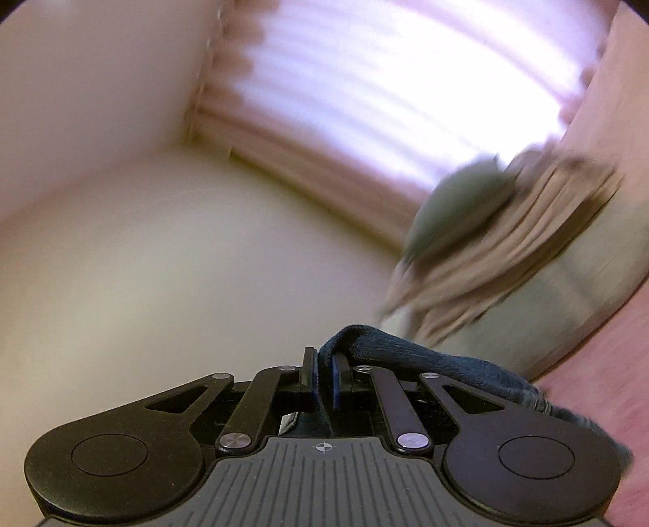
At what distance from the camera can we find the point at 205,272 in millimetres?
655

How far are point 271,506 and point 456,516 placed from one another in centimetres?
3.1

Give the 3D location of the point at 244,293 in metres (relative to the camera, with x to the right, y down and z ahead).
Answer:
(-0.164, 0.035, 0.659)

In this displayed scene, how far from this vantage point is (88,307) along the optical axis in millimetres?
481

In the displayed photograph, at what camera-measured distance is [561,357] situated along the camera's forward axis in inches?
17.41

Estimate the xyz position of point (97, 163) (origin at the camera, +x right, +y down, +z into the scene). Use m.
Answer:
(-0.688, -0.357, 0.700)

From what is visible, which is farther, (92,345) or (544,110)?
(544,110)

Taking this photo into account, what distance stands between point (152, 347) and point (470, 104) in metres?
0.99

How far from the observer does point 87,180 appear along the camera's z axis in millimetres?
687

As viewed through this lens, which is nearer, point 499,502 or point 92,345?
point 499,502

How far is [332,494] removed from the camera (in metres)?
0.04

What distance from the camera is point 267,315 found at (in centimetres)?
64.3

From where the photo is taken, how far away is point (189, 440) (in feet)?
0.18

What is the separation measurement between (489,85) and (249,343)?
933 millimetres

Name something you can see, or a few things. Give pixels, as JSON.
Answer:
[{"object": "jeans", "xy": [406, 357]}]

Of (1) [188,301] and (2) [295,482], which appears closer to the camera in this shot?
(2) [295,482]

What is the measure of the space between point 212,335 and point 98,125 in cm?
71.7

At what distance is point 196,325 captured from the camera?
22.28 inches
